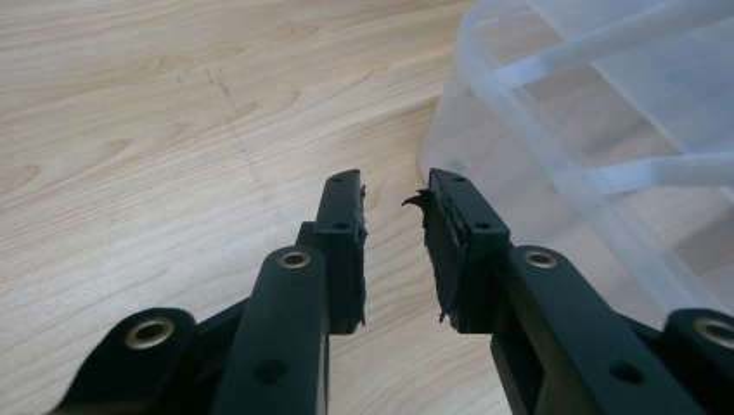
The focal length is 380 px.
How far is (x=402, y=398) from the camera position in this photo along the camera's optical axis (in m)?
0.188

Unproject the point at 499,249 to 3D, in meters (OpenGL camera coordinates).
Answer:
(0.028, -0.009, -0.080)

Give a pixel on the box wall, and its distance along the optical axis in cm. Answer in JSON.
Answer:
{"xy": [587, 130], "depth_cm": 29.9}

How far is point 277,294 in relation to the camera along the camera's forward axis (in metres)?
0.065

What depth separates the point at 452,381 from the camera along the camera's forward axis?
19.5 centimetres

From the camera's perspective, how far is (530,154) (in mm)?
156

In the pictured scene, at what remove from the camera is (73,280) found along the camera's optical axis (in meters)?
0.193

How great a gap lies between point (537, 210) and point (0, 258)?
10.68 inches

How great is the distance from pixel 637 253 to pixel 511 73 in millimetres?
85

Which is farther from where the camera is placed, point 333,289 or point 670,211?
point 670,211

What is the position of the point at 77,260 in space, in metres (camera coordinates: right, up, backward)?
(-0.154, -0.028, -0.198)

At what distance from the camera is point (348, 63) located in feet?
0.977

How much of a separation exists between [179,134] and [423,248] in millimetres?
173

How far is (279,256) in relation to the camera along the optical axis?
76 mm

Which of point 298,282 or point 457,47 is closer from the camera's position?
point 298,282

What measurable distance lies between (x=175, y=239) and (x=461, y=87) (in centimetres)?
17.4

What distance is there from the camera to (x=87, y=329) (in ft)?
0.600

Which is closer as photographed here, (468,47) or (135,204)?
(468,47)
